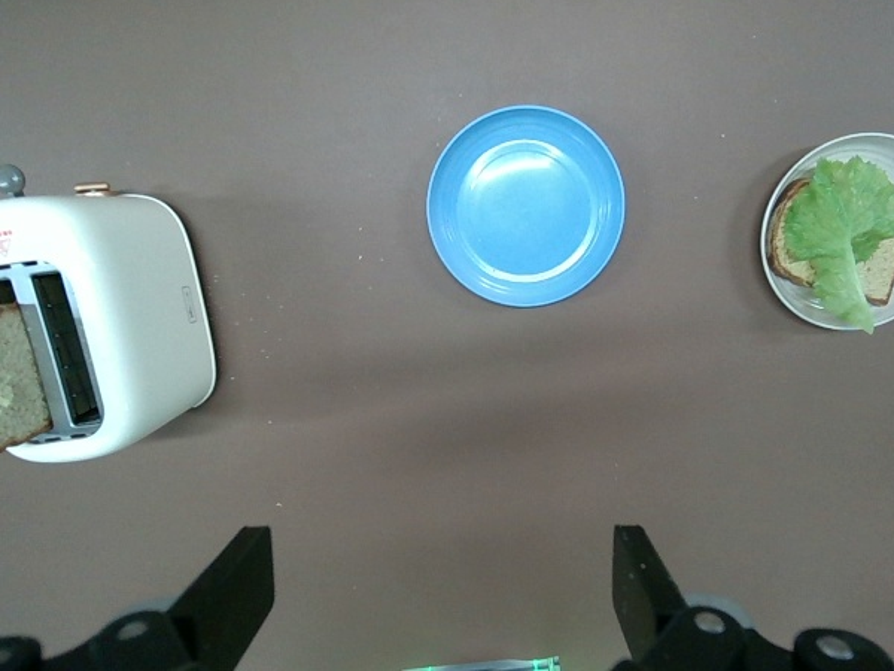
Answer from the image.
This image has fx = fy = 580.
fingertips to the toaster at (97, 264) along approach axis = 31 cm
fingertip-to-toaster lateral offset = 30 cm left
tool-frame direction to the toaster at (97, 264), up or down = up
